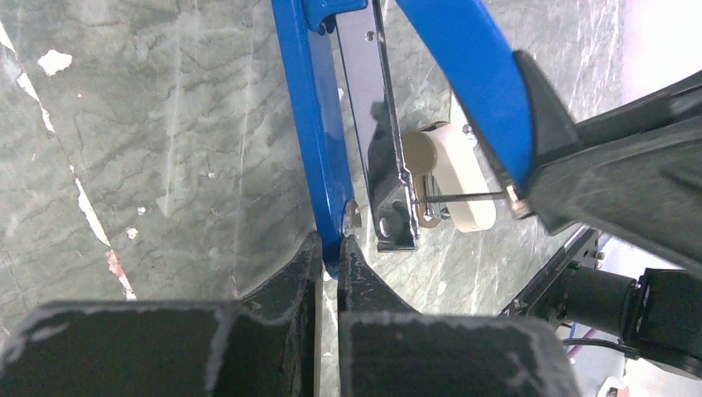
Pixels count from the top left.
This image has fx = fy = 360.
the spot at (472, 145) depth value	253mm
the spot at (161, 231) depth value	137mm
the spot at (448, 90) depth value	239mm
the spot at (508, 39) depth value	279mm
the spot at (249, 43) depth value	151mm
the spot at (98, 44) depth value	118mm
